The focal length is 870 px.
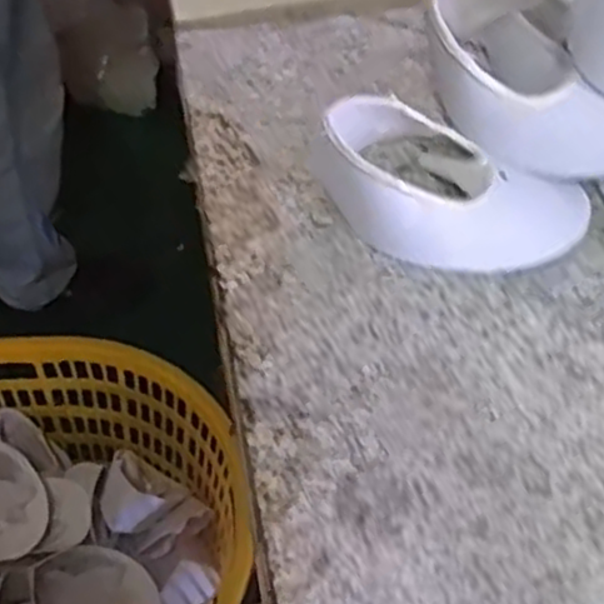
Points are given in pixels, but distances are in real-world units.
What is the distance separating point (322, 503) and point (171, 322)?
95.7 centimetres

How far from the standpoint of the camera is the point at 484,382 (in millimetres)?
458

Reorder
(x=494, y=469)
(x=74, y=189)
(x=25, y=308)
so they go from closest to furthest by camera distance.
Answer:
(x=494, y=469) → (x=25, y=308) → (x=74, y=189)

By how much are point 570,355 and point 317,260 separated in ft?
0.49

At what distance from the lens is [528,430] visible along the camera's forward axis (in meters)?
0.44

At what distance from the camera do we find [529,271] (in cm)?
50.2

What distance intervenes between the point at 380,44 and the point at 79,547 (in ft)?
2.22

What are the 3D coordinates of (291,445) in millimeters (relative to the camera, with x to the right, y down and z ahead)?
(-5, 72, 429)

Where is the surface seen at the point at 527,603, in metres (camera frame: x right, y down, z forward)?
(0.099, 0.133, 0.381)

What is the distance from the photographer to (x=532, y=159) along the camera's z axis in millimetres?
523

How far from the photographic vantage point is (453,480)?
0.42 meters

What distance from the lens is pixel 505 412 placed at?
446 millimetres

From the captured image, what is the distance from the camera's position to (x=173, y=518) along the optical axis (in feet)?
3.47

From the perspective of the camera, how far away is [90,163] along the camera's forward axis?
1.67 m

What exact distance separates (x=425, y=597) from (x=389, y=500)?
0.05 metres

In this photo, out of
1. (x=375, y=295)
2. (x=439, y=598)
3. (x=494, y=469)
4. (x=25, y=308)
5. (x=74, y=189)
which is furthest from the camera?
(x=74, y=189)

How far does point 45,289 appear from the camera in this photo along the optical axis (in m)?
1.38

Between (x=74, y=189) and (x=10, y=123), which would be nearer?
(x=10, y=123)

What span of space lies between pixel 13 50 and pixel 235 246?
709 mm

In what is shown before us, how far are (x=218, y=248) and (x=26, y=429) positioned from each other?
72.2 cm

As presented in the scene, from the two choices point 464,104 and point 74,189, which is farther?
point 74,189

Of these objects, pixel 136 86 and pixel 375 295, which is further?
pixel 136 86

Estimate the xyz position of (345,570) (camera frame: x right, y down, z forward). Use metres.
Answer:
(0.020, 0.122, 0.388)
